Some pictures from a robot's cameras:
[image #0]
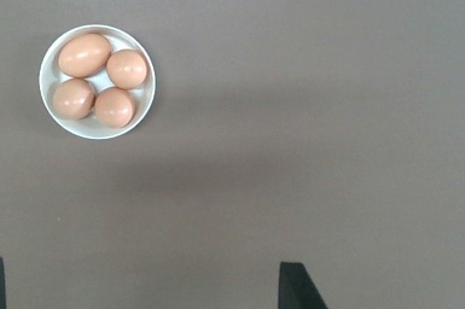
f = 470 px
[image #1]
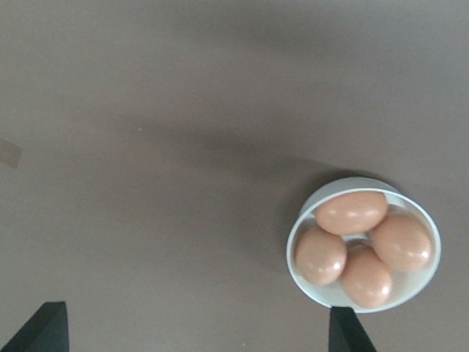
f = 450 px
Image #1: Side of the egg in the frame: right.
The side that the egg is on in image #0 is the left.
